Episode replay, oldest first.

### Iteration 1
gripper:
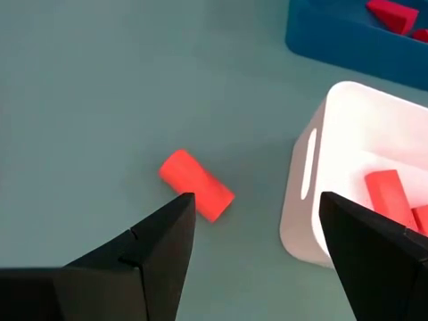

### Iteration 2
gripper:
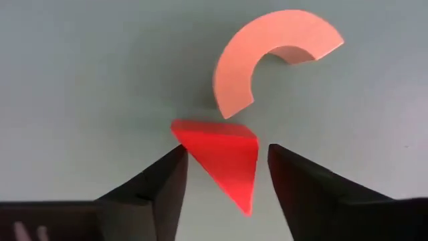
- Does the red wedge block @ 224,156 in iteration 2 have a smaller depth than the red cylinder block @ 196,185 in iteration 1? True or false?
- True.
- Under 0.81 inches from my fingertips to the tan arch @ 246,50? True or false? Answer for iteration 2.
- False.
